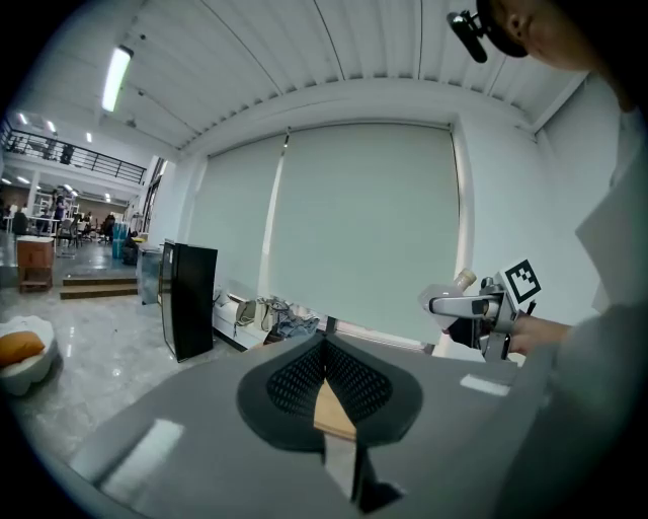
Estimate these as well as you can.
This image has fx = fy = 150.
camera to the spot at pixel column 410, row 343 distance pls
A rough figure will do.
1.22 m

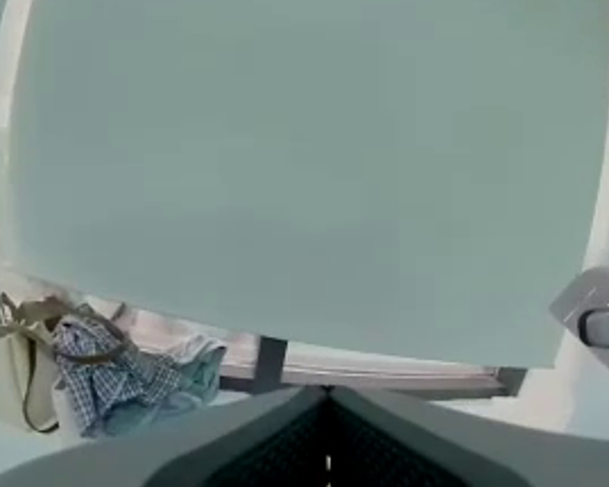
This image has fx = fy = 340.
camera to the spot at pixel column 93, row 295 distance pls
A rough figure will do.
0.86 m

